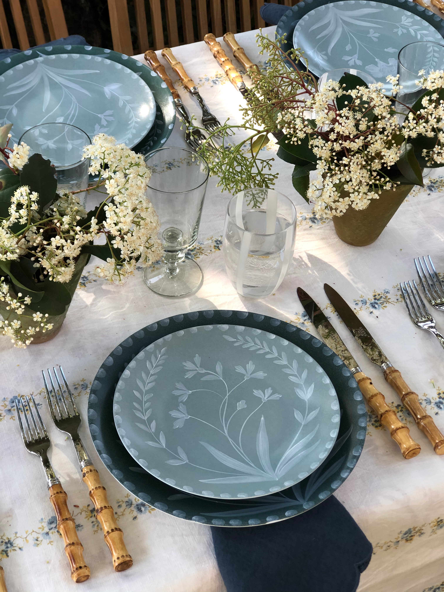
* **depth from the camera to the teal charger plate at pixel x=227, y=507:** 737 millimetres
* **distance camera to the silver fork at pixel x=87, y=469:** 762 millimetres
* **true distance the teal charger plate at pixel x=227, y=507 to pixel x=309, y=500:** 74 millimetres
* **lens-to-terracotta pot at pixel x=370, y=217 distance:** 931 millimetres
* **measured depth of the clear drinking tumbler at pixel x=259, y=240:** 873 millimetres
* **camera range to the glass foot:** 931 millimetres
